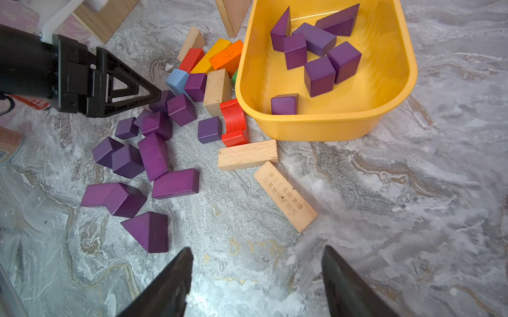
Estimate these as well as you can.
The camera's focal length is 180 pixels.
**The remainder, left or right of the fingertips, and how much?**
Left: 139 millimeters

**How far does the bin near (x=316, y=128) sit to either side of the jaws?**
Right: 59 millimeters

**camera image wise should i go up or down to be aiming at the bin**
Up

**The bin — how far ahead of the fingertips along the approach axis?**
104 millimeters

**how far do I still have to push forward to be even with the remainder**
155 millimeters

